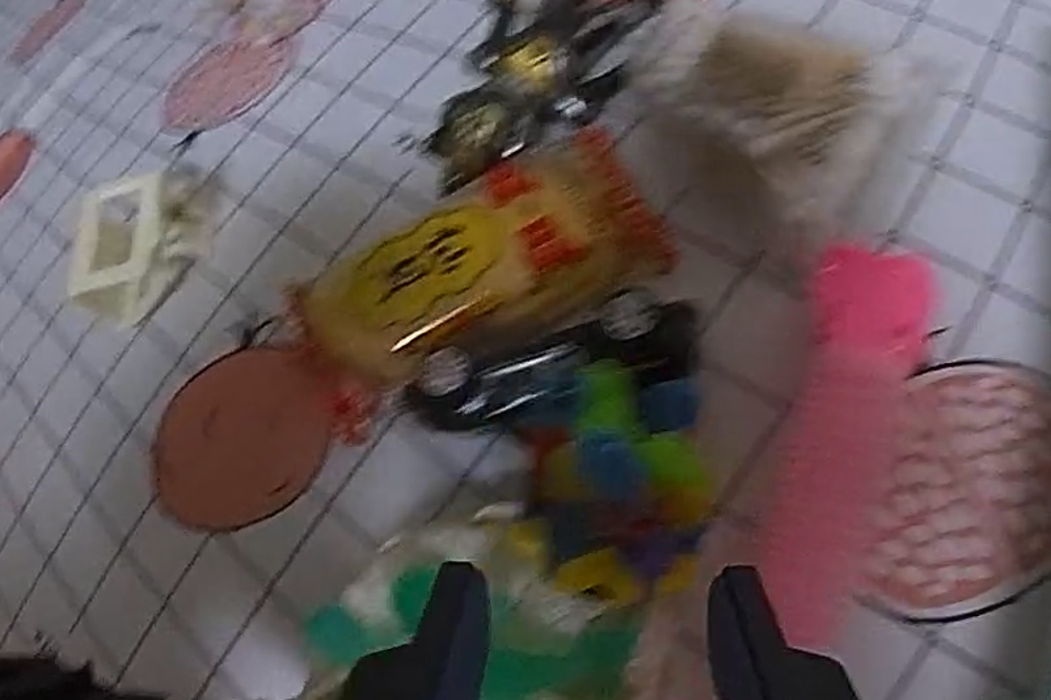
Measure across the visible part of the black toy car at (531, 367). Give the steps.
Actual size ~ 6.8 cm
Edge pixels: (403, 403), (696, 322)
Size in the image = sqrt((696 - 403)**2 + (403 - 322)**2) = 304 px
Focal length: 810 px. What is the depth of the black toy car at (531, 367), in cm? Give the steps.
Distance from the camera = focal length * actual size / size in the image = 810 * 6.8 / 304 = 18.1 cm
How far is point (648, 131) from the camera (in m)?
0.236
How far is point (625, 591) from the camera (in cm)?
16.0
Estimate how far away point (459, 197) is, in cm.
21.2
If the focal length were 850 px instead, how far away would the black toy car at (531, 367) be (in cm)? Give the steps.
Distance from the camera = focal length * actual size / size in the image = 850 * 6.8 / 304 = 19.0 cm
